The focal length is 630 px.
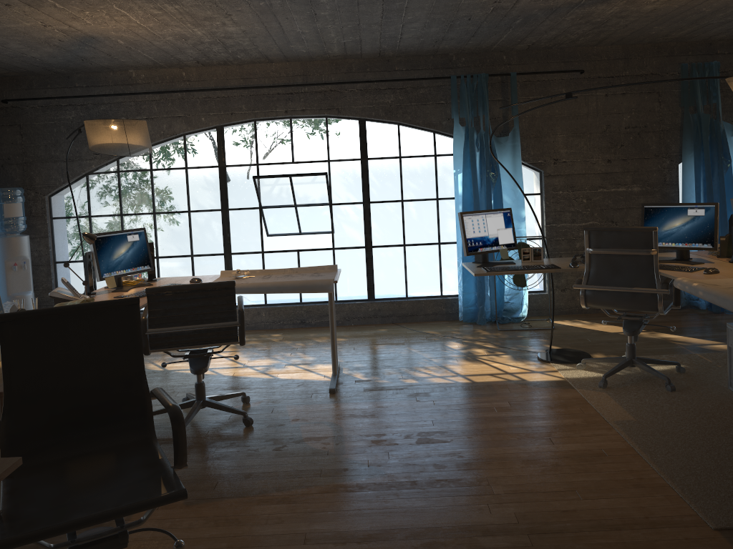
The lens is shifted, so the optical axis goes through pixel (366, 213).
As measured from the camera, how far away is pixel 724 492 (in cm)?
263

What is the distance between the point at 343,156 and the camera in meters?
19.6

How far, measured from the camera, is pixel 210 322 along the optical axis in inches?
140

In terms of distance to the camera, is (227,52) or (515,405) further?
(227,52)

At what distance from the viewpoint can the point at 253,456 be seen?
10.6ft

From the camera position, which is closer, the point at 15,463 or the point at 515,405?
the point at 15,463

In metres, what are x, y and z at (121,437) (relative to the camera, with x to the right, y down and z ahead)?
(-0.88, 0.80, 2.26)

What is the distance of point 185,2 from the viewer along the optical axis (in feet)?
12.6

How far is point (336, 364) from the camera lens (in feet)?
14.5

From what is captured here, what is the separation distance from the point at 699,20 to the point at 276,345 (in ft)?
14.3

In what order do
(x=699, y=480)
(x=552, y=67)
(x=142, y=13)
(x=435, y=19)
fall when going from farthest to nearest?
1. (x=552, y=67)
2. (x=435, y=19)
3. (x=142, y=13)
4. (x=699, y=480)

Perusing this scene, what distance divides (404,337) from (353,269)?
12184 mm

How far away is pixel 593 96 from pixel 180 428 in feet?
16.6

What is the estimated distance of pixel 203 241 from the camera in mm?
20528

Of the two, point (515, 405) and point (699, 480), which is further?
point (515, 405)

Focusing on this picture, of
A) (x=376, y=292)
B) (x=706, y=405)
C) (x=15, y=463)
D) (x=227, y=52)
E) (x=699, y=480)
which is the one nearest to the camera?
(x=15, y=463)

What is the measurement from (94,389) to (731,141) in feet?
18.8

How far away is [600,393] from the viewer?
386cm

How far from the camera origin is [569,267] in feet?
13.7

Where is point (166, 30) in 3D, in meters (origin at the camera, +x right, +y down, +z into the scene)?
(-1.42, -1.30, 4.49)

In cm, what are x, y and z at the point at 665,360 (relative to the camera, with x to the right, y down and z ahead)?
(197, 97, 416)

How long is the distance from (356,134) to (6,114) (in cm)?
1431

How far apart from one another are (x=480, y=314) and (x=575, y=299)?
1.00 m
